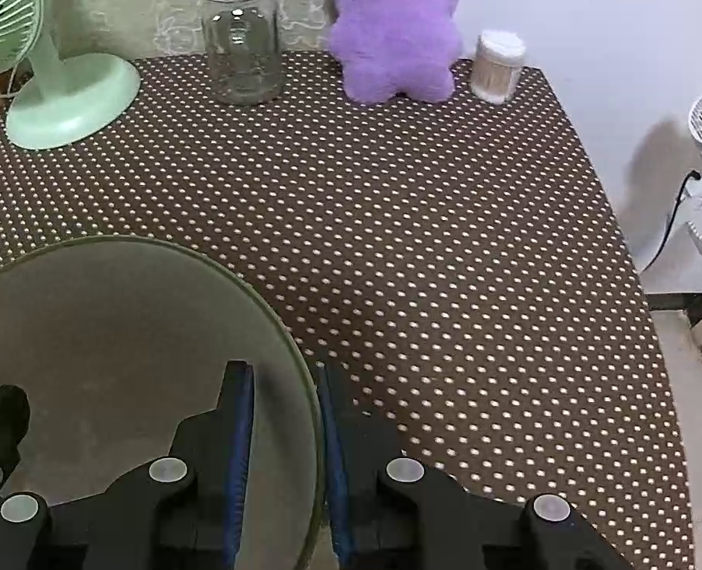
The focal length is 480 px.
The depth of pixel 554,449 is 0.294 m.
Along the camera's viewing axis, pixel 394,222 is 0.388 m out.
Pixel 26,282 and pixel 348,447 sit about 0.106 m from each other.
